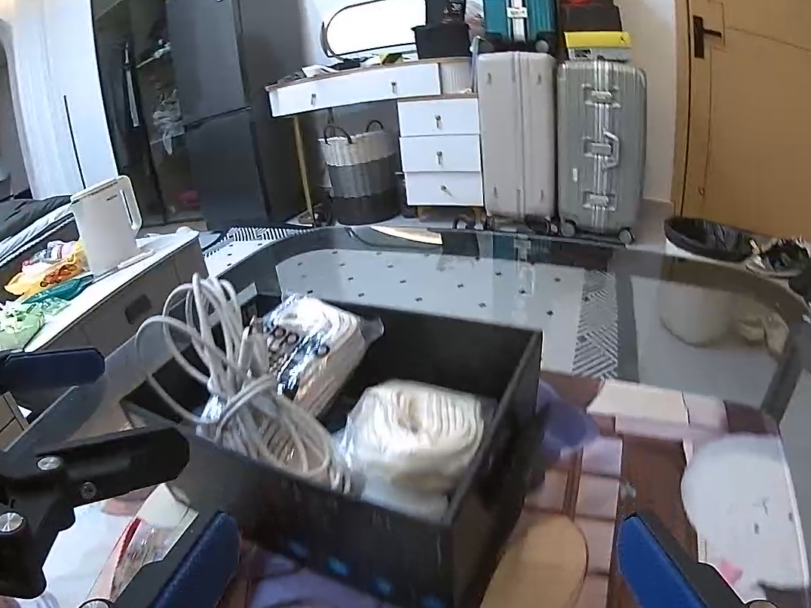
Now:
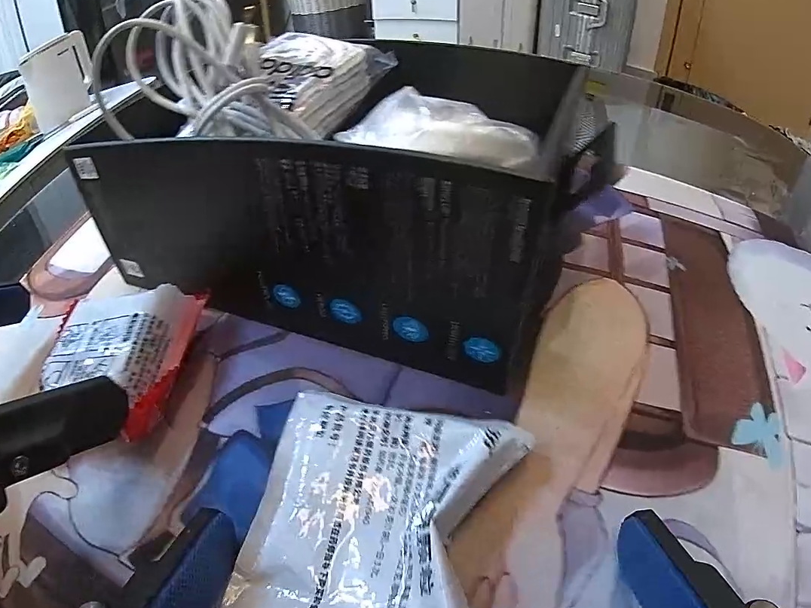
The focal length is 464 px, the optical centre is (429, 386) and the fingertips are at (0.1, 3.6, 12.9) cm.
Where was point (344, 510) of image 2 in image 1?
out of view
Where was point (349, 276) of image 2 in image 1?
[338, 546]
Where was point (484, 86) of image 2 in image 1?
[452, 353]
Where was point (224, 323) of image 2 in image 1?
[255, 553]
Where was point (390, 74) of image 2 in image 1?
[378, 342]
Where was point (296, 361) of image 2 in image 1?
[307, 591]
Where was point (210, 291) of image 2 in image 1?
[244, 530]
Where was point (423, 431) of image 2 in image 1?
out of view
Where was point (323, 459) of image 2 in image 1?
out of view
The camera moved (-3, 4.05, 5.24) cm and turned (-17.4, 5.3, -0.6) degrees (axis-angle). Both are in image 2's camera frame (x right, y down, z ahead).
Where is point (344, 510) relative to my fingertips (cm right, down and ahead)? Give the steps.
Same point in image 1: out of view, so can't triangulate
Depth: about 11.1 cm
Right of the camera = (x - centre x) * depth / focal length = (344 - 429) * 11.1 / 464 = -2.0 cm
Down from the camera = (y - centre y) * depth / focal length = (510 - 386) * 11.1 / 464 = 3.0 cm
From the fingertips = (right, down, depth) - fingertips = (-2.0, 3.0, 11.1) - (0.1, 3.6, 12.9) = (-2.1, -0.6, -1.8) cm
Is that point where the fingertips would close? maybe
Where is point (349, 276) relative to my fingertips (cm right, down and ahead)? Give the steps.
Same point in image 1: (338, 546)
Lens distortion: too large to triangulate
Depth: about 12.5 cm
Right of the camera = (x - centre x) * depth / focal length = (349 - 429) * 12.5 / 464 = -2.2 cm
Down from the camera = (y - centre y) * depth / focal length = (276 - 386) * 12.5 / 464 = -3.0 cm
From the fingertips = (right, down, depth) - fingertips = (-2.2, -3.0, 12.5) - (0.1, 3.6, 12.9) = (-2.3, -6.6, -0.4) cm
Is that point where the fingertips would close? no
